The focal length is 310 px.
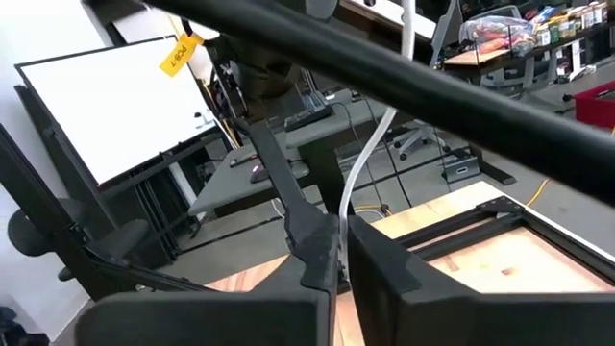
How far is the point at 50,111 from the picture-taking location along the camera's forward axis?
6.821ft

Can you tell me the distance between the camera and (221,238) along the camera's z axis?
2811 mm

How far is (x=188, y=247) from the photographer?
290.4 cm

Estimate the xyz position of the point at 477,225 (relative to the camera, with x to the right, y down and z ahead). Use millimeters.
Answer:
(315, 98, 593)

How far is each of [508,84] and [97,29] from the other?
12.574 ft

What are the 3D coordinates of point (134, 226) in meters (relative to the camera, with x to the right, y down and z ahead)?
(-1.105, 0.322, 1.900)

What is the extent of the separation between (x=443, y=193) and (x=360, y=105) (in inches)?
62.47

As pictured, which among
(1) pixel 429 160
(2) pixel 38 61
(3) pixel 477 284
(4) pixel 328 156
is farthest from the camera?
(1) pixel 429 160

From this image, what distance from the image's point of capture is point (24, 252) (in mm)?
1613

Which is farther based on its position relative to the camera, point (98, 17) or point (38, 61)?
point (98, 17)

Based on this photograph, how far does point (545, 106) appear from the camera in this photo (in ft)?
9.53

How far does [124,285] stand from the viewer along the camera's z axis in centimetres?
53.7

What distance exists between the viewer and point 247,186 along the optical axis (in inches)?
34.26

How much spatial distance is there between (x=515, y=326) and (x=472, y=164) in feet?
8.56

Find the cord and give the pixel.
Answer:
(343, 216)

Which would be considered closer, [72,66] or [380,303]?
[380,303]

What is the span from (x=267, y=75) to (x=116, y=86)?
273.5 cm

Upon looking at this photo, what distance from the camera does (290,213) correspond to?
0.51 metres
